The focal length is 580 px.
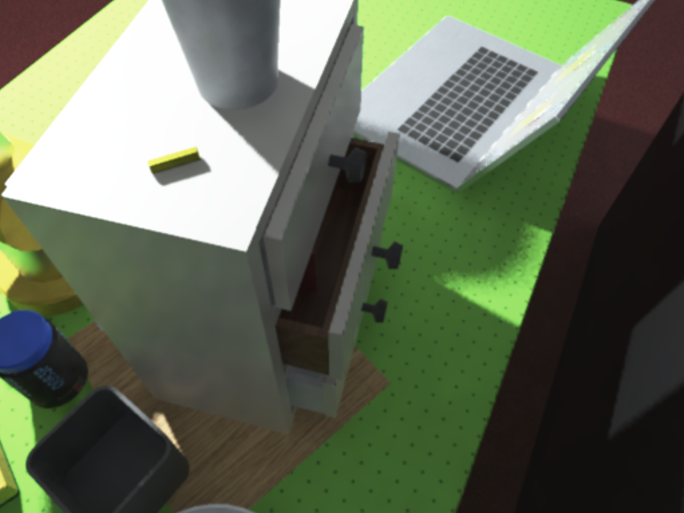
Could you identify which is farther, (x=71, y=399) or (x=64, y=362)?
(x=71, y=399)

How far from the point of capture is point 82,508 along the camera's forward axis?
0.60 meters

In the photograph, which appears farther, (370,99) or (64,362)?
(370,99)

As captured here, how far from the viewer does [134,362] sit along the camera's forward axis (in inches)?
22.66

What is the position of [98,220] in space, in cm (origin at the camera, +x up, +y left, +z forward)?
(2.3, 14.8, 35.1)

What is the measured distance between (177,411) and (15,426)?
0.18 meters

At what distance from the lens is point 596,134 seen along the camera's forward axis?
1.80 meters

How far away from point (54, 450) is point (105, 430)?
0.07 meters

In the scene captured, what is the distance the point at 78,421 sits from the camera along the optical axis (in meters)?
0.59

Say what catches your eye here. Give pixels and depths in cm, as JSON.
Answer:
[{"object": "laptop", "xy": [478, 97], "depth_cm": 93.0}, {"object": "jar", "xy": [34, 358], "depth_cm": 57.7}]

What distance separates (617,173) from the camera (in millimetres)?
1711

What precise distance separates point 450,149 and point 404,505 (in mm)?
501

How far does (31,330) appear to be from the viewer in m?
0.59

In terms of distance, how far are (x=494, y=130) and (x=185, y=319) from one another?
62.1cm

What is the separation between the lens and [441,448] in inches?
25.41

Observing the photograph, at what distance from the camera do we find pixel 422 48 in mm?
997

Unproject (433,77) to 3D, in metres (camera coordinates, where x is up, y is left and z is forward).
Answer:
(0.306, -0.155, 0.957)
